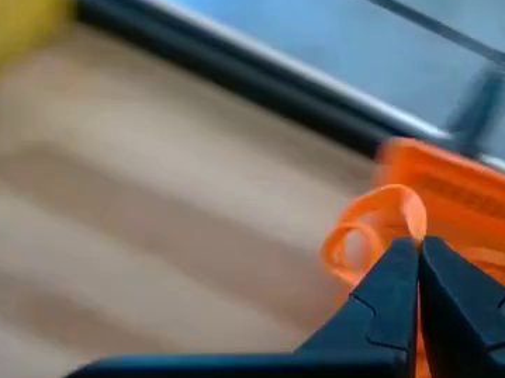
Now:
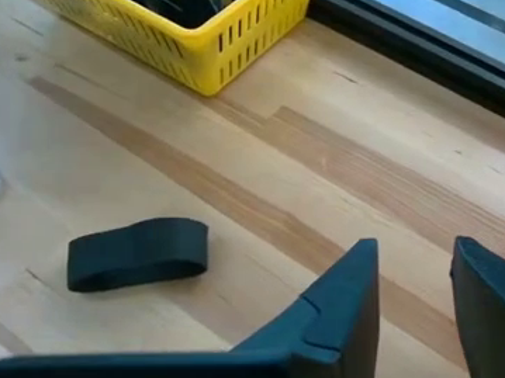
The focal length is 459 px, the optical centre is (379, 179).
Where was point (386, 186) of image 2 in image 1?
[164, 230]
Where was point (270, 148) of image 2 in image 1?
[9, 198]
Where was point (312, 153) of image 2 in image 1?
[69, 200]
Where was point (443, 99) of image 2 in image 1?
[240, 115]
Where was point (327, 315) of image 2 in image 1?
on the gripper
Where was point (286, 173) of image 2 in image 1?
[30, 230]
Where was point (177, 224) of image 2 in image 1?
out of view
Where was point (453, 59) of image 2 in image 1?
[246, 71]
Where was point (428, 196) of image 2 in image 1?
[216, 236]
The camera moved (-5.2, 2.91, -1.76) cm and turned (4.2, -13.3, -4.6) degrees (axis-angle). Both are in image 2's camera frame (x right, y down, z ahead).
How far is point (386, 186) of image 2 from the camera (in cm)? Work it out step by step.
Match in image 1: (164, 230)
Lens distortion: small
Corrected for the turn = (164, 230) rotated by (-4.2, 13.3, 4.6) degrees = (277, 247)
Shift in x = 277 - 386 = -109 px
Pixels from centre = 277 - 379 = -102 px
Depth = (focal length × move right - pixels from centre × move ahead) / shift = (459 × (-5.2) - (-102) × (-1.76)) / (-109) = (-2386.8 - 179.52) / (-109) = -2566.32 / (-109) = 23.5 cm
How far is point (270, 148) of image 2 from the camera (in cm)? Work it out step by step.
Match in image 1: (9, 198)
Lens distortion: too large to triangulate
Depth ≈ 23.9 cm
